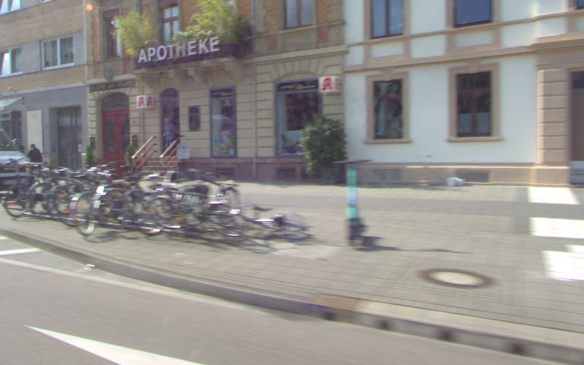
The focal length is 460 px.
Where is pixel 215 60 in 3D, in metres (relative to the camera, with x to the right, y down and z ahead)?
(-2.91, -4.45, 17.17)

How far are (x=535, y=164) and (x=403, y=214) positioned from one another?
6.06 m

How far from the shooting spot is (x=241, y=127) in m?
18.0

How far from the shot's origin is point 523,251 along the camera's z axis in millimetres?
6883

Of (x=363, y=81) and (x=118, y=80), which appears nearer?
(x=363, y=81)

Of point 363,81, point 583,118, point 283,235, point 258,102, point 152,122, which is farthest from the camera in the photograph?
point 152,122

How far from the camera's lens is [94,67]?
69.2 ft

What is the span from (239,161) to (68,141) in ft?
36.5

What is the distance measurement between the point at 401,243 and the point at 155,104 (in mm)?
15403

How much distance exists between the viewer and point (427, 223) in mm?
9355

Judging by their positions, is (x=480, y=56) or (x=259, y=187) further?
(x=259, y=187)

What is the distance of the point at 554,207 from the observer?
35.6ft

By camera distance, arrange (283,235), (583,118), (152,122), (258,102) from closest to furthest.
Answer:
(283,235)
(583,118)
(258,102)
(152,122)

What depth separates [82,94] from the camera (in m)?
21.6

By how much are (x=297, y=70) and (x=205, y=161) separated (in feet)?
17.3

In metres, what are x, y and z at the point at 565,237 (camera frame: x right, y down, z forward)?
(4.27, 0.82, 7.96)

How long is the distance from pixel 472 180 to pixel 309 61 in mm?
6585

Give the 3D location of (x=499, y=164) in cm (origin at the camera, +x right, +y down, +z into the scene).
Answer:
(609, -55, 1463)

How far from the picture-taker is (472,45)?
14.8m

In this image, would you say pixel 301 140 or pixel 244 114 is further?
pixel 244 114

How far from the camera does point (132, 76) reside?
19313mm

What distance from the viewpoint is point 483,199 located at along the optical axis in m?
12.3

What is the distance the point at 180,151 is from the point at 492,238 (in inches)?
557
